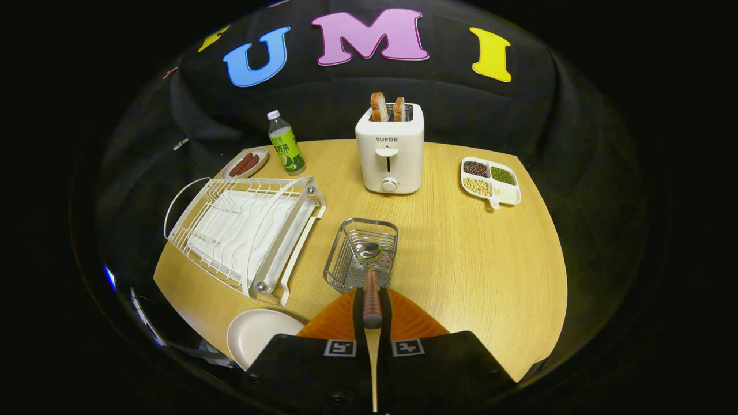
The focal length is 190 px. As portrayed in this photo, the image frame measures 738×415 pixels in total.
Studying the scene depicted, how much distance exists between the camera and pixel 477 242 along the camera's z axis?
28.3 centimetres

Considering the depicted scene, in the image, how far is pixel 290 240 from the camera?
0.989 feet

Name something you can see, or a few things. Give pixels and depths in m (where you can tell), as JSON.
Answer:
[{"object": "white dish rack", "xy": [248, 231]}, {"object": "white toaster", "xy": [390, 151], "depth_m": 0.283}, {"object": "wire basket", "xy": [341, 260]}, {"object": "white plate", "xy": [256, 334], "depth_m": 0.201}, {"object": "green-labelled bottle", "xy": [286, 144], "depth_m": 0.386}, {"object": "spoon", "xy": [371, 282]}]

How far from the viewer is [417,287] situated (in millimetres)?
245

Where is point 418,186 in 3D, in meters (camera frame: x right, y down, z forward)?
(0.090, -0.065, 0.364)

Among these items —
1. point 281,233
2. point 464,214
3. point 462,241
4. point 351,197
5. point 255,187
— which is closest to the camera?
point 281,233

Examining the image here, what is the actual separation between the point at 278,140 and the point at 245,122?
18.75 inches

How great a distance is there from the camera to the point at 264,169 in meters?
0.514

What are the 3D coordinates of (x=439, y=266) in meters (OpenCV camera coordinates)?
(0.099, 0.089, 0.263)

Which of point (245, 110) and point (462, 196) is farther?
point (245, 110)

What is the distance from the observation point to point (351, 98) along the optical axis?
19.71 inches

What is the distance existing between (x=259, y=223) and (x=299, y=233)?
0.124m

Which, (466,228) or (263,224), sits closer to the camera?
(466,228)

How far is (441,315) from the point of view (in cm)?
21.2

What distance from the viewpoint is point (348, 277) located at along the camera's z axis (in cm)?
23.2

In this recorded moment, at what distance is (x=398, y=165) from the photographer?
31.2 centimetres

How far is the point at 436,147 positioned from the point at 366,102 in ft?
0.928

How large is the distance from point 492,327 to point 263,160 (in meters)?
0.736
